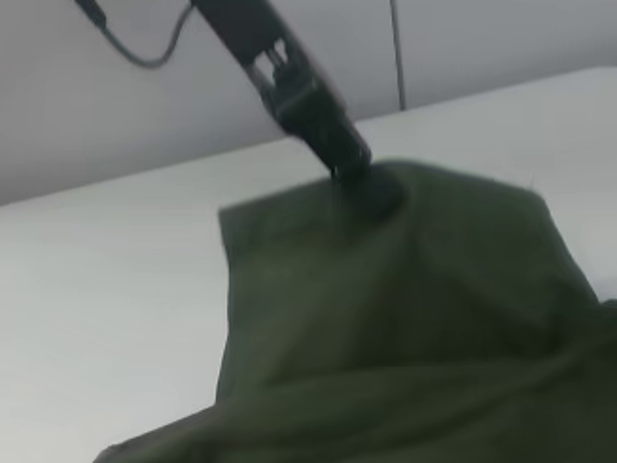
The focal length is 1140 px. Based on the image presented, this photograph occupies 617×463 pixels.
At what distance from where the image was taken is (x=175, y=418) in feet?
1.678

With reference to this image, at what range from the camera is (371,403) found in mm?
483

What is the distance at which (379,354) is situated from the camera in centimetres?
52.2

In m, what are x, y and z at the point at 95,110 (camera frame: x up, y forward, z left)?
(0.083, 0.788, 0.146)

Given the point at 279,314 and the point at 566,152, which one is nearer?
the point at 279,314

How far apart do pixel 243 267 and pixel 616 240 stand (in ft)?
0.641

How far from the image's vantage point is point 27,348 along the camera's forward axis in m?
0.587

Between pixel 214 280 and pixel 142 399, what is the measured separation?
0.368 feet

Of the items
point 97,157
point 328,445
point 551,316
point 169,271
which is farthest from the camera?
point 97,157

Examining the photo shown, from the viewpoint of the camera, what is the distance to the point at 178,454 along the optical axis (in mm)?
472

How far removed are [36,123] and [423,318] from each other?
362mm

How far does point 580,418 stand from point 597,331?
0.062 meters

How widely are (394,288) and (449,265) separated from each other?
0.029 metres

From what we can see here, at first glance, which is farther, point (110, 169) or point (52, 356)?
point (110, 169)

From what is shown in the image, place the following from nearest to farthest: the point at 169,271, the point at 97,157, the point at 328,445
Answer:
the point at 328,445 < the point at 169,271 < the point at 97,157

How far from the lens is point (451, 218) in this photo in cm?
58.9

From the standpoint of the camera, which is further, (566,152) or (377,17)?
(377,17)

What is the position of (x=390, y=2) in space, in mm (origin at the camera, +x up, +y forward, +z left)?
(158, 806, -57)

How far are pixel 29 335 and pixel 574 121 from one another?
37.3 centimetres

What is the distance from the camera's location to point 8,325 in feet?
2.010

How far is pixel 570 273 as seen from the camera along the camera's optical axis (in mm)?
552

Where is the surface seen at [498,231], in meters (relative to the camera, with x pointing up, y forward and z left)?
(0.000, 0.580, -0.095)

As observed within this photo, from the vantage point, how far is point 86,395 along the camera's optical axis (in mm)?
539
